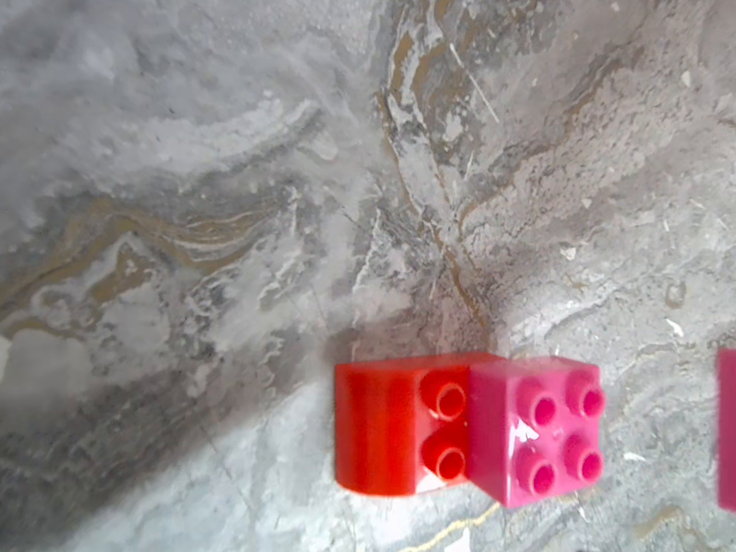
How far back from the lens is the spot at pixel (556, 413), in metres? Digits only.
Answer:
0.119
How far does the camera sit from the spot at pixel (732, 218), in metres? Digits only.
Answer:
0.202
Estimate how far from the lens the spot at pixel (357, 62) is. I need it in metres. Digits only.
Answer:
0.143
